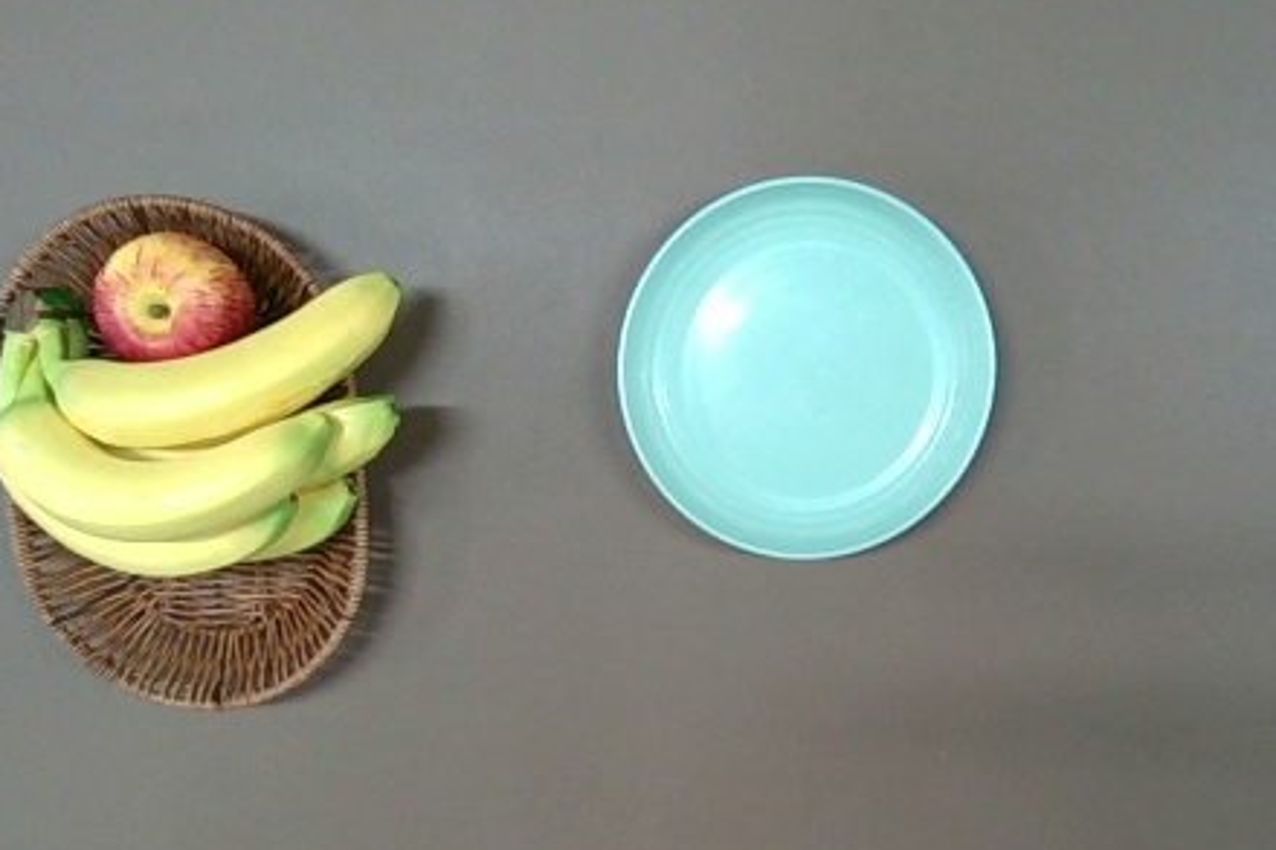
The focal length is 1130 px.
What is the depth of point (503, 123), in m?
0.599
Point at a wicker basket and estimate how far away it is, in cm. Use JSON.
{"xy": [198, 630], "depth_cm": 65.4}
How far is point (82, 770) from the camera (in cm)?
68.4
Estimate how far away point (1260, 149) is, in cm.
58.3
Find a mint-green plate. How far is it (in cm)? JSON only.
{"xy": [807, 366], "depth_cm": 61.1}
